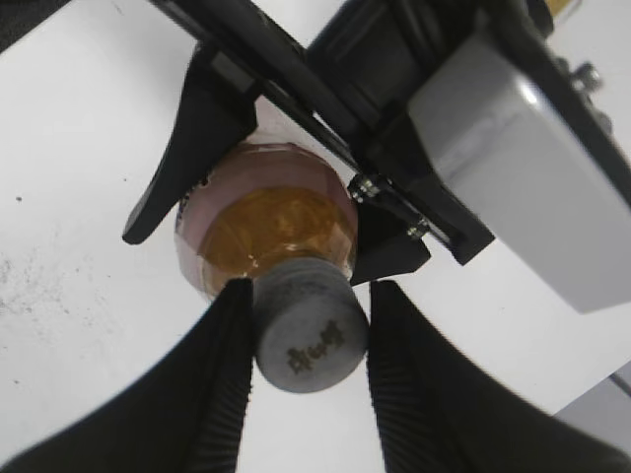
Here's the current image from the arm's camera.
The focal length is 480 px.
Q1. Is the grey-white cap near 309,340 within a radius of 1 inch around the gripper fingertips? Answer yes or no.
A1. Yes

